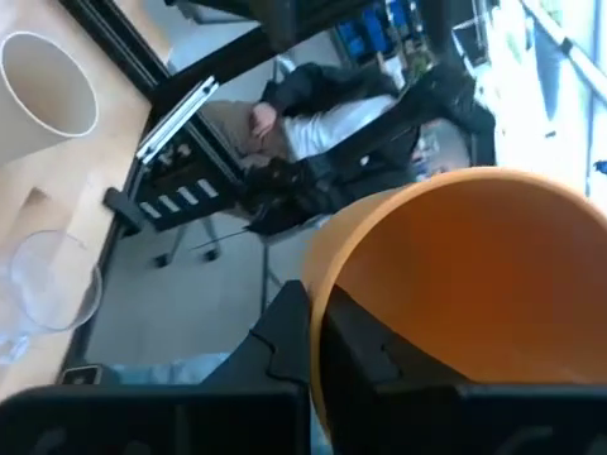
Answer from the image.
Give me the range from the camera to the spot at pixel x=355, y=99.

171.0cm

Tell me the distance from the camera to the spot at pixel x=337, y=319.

8.2cm

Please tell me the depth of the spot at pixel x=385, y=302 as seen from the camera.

15.1cm

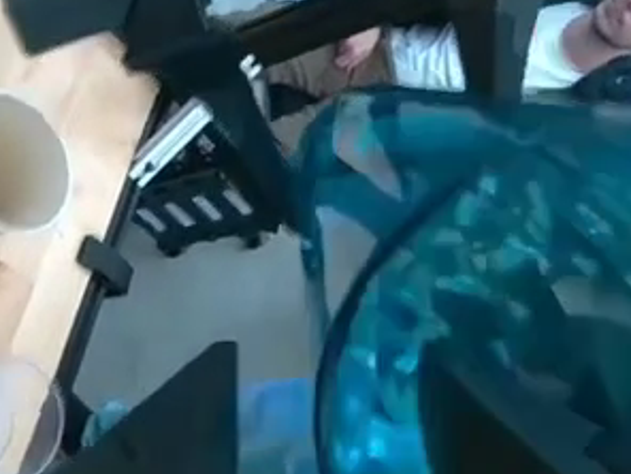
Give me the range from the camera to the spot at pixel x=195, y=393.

8.4cm

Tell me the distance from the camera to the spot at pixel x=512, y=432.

7.5cm

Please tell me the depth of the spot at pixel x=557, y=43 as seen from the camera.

156.8cm

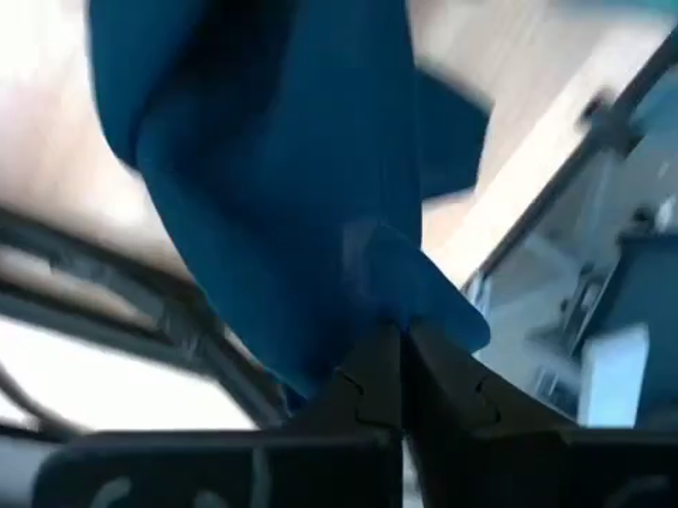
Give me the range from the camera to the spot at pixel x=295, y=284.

14.3cm

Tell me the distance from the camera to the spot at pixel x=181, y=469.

3.6cm

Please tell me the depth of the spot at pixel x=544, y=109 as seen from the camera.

32.9cm

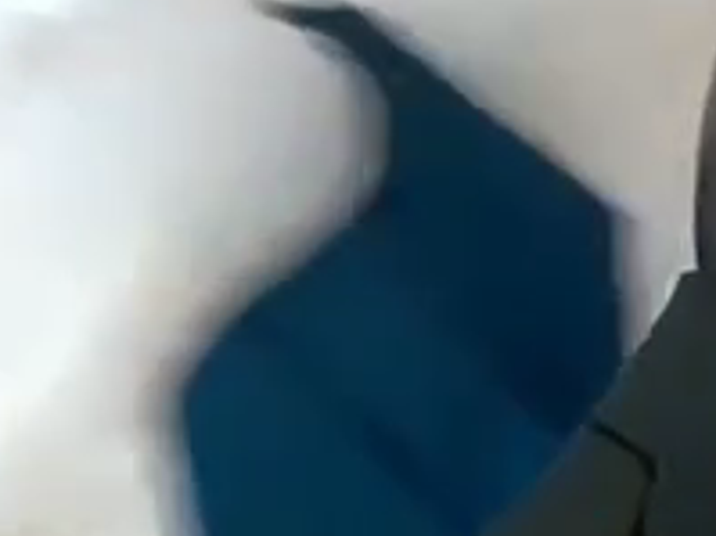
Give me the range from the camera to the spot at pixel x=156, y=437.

36.4cm

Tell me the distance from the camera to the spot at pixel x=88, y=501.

36.8cm

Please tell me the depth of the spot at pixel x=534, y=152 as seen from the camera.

34.0cm

